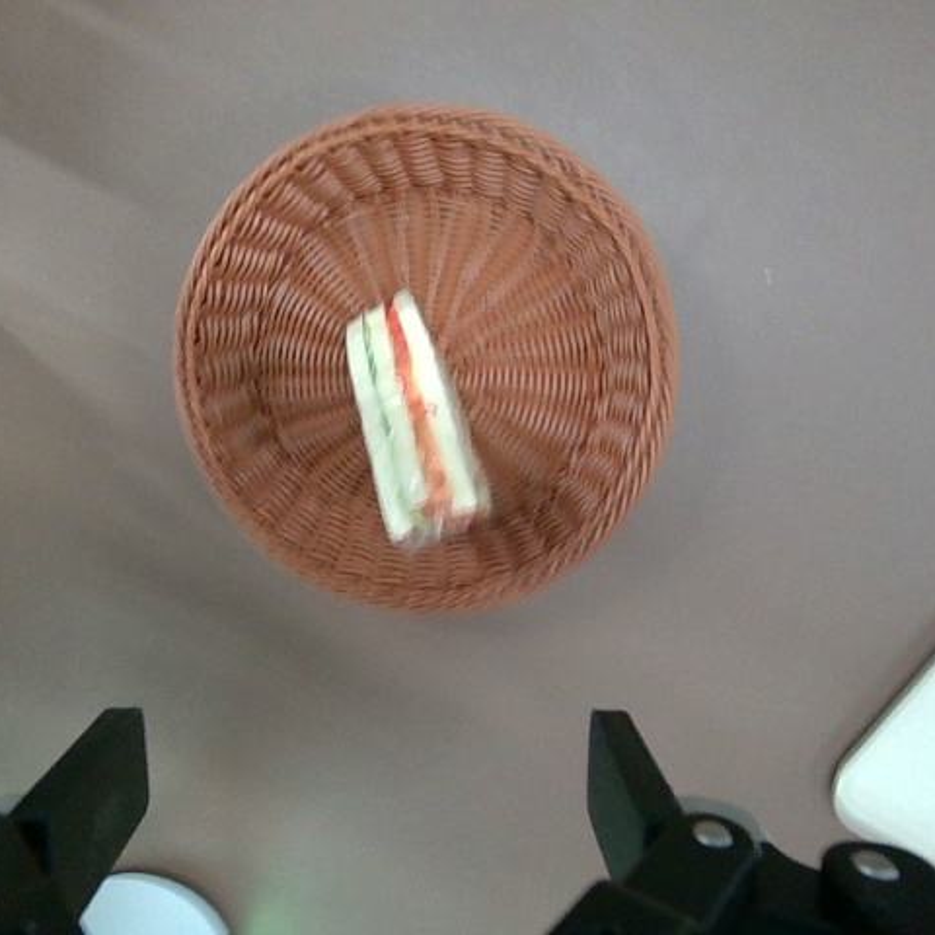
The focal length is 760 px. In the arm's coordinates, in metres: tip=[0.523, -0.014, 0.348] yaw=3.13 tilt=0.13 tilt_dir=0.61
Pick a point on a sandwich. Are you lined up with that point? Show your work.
Sandwich: at (415, 427)
Where the gripper would land: (450, 471)
Gap right in the picture ≈ -0.020 m
Gap up in the picture ≈ 0.019 m
Picture right, in the arm's axes = (cos(yaw), sin(yaw)) = (cos(3.13), sin(3.13)) = (-1.000, 0.012)
Picture up, in the arm's axes = (-sin(yaw), cos(yaw)) = (-0.012, -1.000)
Move = gap right × picture right + gap up × picture up = -0.020 × (-1.000, 0.012) + 0.019 × (-0.012, -1.000) = (0.020, -0.019) m
New position = tip + move = (0.523, -0.014) + (0.020, -0.019) = (0.543, -0.033) m
Distance to move = √(0.020² + (-0.019)²) = 0.028 m
Lined up (within 0.02 m)? 0.028 ≥ 0.02, so no
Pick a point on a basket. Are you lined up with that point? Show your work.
Basket: at (581, 291)
Where the gripper would land: (450, 471)
Gap right in the picture ≈ 0.072 m
Gap up in the picture ≈ 0.089 m
Picture right, in the arm's axes = (cos(yaw), sin(yaw)) = (cos(3.13), sin(3.13)) = (-1.000, 0.012)
Picture up, in the arm's axes = (-sin(yaw), cos(yaw)) = (-0.012, -1.000)
Move = gap right × picture right + gap up × picture up = 0.072 × (-1.000, 0.012) + 0.089 × (-0.012, -1.000) = (-0.073, -0.088) m
New position = tip + move = (0.523, -0.014) + (-0.073, -0.088) = (0.450, -0.102) m
Distance to move = √((-0.073)² + (-0.088)²) = 0.114 m
Lined up (within 0.02 m)? 0.114 ≥ 0.02, so no
